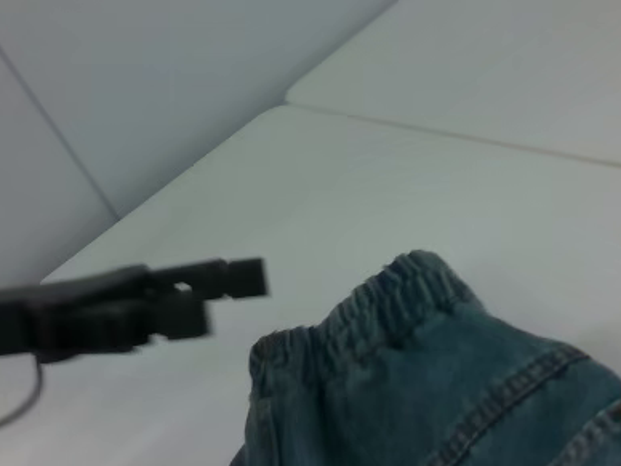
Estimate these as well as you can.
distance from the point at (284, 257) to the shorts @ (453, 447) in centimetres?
29.8 centimeters
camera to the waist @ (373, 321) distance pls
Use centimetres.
46.8 centimeters
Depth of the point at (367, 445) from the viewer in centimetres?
43.6 centimeters
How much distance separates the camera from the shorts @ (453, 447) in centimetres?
41.5 centimeters
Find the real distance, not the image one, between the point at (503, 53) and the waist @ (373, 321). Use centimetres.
39.0 centimeters
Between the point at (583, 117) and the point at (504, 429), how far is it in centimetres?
30.9 centimeters
